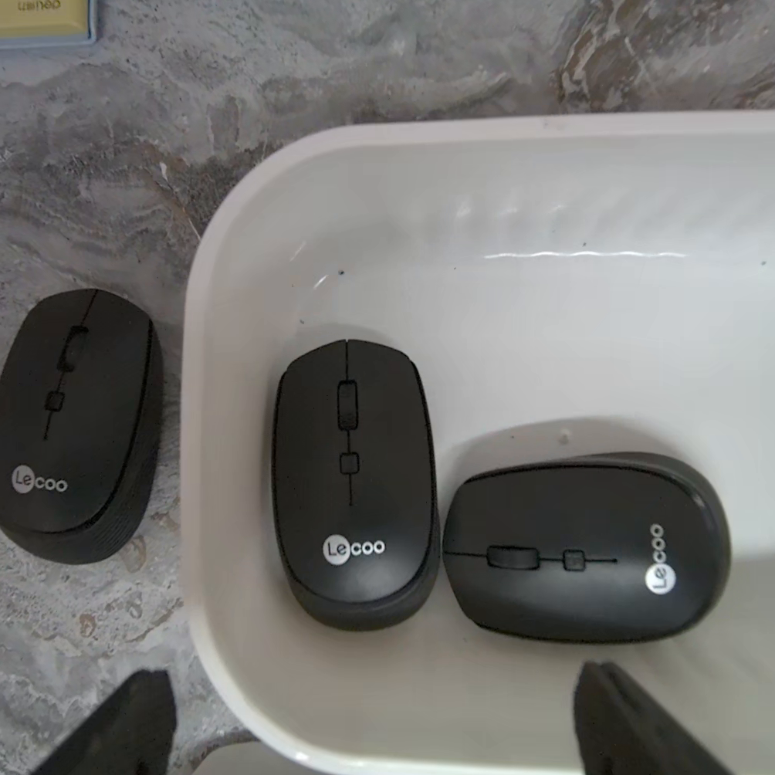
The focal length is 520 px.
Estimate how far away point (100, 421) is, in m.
0.184
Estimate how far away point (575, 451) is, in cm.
19.6
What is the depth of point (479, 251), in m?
0.195
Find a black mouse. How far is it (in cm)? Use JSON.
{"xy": [353, 439], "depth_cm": 17.6}
